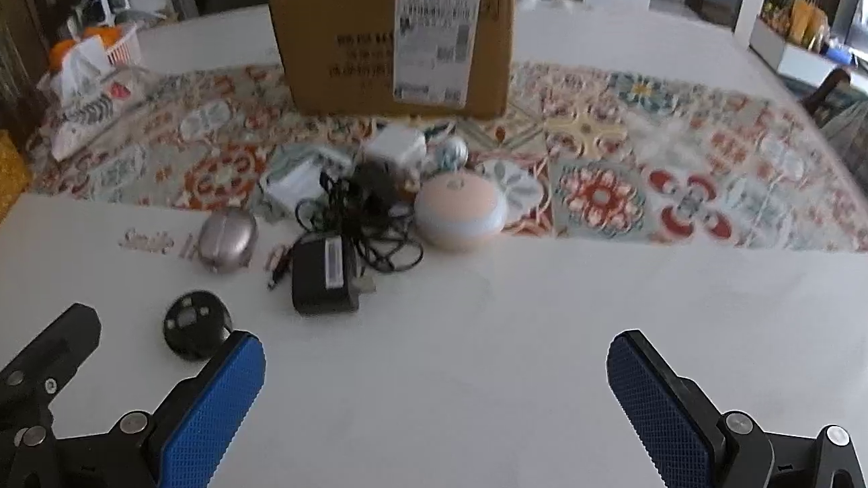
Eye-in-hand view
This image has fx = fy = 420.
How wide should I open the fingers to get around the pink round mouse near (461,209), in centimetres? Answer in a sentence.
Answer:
The pink round mouse near (461,209) is approximately 6.9 centimetres in width.
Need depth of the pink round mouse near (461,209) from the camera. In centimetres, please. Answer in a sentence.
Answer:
The distance from the camera to the pink round mouse near (461,209) is 30.0 centimetres.
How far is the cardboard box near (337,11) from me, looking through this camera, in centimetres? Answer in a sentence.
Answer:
The cardboard box near (337,11) sits 33.7 centimetres from the camera.
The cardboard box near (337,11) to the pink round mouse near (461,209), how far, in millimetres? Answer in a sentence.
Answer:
The cardboard box near (337,11) and the pink round mouse near (461,209) are 213 millimetres apart.
